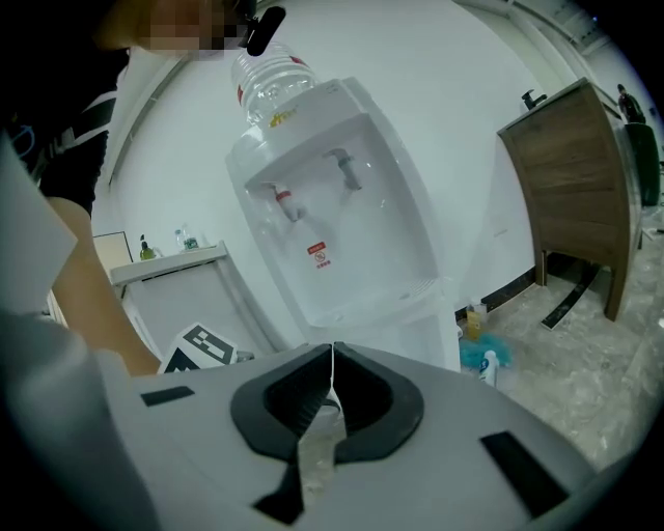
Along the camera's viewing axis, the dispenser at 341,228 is 27 centimetres out.
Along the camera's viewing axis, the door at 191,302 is 50 centimetres out.
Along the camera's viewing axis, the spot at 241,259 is 67 centimetres out.
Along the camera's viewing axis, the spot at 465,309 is 56 centimetres out.
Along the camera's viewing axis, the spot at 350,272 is 28 centimetres out.
